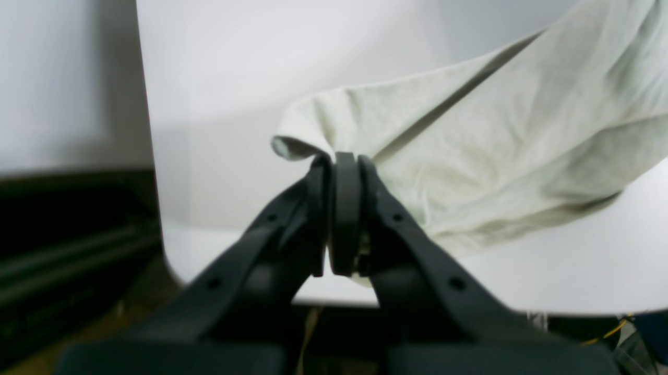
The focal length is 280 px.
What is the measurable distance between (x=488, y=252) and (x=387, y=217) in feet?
0.579

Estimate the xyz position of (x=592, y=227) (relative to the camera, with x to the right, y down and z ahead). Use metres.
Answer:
(0.194, 0.029, 0.214)

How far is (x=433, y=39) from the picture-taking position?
0.727 feet

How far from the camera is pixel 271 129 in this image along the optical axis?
256 mm

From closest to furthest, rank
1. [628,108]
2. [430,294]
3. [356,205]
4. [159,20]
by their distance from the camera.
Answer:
[430,294] < [356,205] < [628,108] < [159,20]

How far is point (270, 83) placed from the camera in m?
0.251

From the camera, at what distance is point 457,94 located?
7.29 inches

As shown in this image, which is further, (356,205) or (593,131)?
(593,131)

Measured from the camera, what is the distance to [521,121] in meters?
0.190

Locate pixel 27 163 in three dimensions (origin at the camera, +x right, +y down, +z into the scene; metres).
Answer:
(-0.392, -0.034, 0.349)

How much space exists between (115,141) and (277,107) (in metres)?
0.349

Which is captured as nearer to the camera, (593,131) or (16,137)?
(593,131)

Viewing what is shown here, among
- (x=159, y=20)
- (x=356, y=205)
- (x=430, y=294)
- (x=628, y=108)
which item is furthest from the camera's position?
(x=159, y=20)

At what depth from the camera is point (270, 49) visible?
24.7 cm

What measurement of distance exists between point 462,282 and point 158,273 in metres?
1.417

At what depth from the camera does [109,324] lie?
4.236 ft

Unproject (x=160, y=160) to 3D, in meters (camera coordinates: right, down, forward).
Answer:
(-0.174, -0.029, 0.274)

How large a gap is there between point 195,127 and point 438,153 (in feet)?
0.719

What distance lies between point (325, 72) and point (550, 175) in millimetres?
188

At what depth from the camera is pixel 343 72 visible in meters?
0.237

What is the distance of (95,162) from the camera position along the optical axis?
42.1 centimetres

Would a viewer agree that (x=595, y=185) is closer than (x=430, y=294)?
No

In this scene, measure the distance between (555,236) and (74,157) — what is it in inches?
22.64
